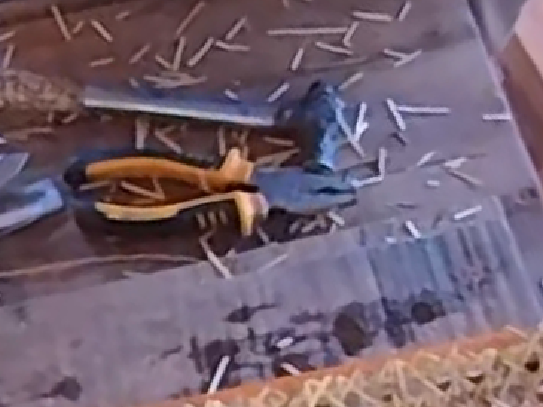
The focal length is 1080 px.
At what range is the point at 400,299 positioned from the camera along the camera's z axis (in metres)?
0.522

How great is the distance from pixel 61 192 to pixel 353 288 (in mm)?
196

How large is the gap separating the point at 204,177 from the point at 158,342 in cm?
13.6

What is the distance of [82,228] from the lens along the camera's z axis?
617 mm

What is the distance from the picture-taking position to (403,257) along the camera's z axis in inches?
21.05

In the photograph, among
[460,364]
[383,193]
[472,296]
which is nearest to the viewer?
[460,364]

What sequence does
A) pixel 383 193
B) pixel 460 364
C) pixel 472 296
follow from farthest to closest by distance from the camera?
pixel 383 193 > pixel 472 296 > pixel 460 364

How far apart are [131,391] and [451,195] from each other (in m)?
0.231

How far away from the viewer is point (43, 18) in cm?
68.4

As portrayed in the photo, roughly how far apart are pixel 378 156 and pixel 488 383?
19.7 centimetres

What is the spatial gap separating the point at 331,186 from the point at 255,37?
0.116 m

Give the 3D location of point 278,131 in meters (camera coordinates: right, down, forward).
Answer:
(0.004, -0.043, 0.645)

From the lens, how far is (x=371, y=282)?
1.732 ft

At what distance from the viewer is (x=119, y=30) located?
2.225 ft

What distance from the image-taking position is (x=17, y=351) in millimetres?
506

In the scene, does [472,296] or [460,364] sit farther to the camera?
[472,296]

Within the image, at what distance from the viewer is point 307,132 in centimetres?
63.8

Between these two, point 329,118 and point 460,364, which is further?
point 329,118

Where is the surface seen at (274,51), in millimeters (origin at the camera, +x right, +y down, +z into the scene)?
(2, -94, 672)

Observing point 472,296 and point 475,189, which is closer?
point 472,296

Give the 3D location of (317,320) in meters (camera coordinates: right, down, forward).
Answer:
(0.022, 0.055, 0.517)

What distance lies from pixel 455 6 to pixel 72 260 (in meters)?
0.285

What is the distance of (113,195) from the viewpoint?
630 millimetres
